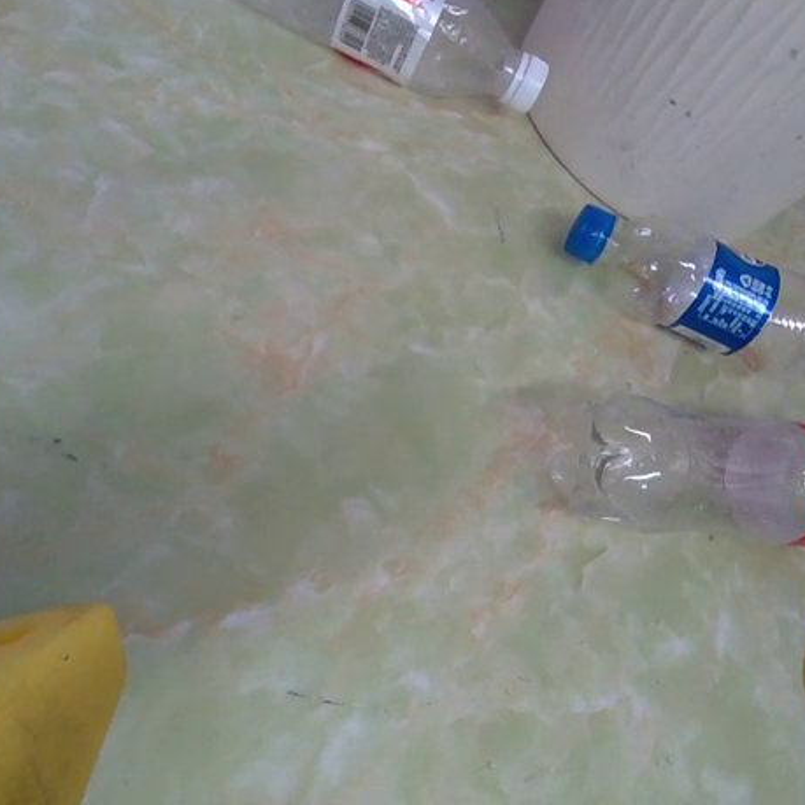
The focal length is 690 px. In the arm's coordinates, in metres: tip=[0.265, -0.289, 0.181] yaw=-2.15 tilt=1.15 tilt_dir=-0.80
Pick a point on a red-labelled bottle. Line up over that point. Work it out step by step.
Red-labelled bottle: at (753, 481)
Where the gripper would land: (239, 732)
Offset right in the image: about 0.194 m
Offset up in the image: about 0.107 m
Image right, in the arm's axes = (cos(yaw), sin(yaw)) = (cos(-2.15), sin(-2.15)) = (-0.547, -0.837)
Image up, in the arm's axes = (-sin(yaw), cos(yaw)) = (0.837, -0.547)
Move = offset right * image right + offset up * image up = 0.194 * (-0.547, -0.837) + 0.107 * (0.837, -0.547) = (-0.017, -0.221) m
New position = tip + move = (0.265, -0.289) + (-0.017, -0.221) = (0.248, -0.510) m
Length of the move = sqrt((-0.017)^2 + (-0.221)^2) = 0.222 m
Already lined up (within 0.02 m)? 0.222 >= 0.02, so no
